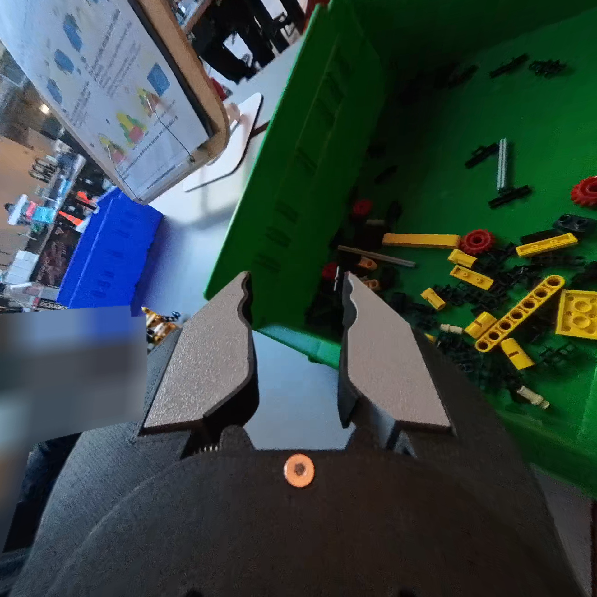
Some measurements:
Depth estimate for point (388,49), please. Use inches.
About 9.0 in from the camera.

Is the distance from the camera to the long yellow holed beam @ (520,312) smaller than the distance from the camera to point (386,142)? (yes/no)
Yes.

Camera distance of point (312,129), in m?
Close to 0.208 m.

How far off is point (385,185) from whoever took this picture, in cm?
About 22.8 cm.

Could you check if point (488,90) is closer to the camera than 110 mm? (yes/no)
No.

